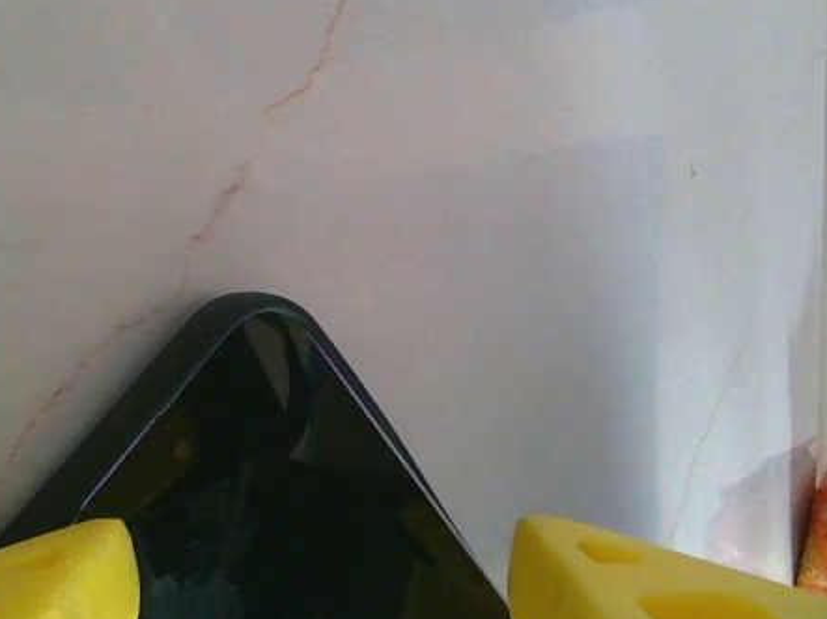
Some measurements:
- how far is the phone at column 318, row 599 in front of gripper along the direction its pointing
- Estimated 22 mm.
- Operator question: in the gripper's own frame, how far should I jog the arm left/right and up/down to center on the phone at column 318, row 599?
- Move the gripper 1 mm right and 33 mm down.
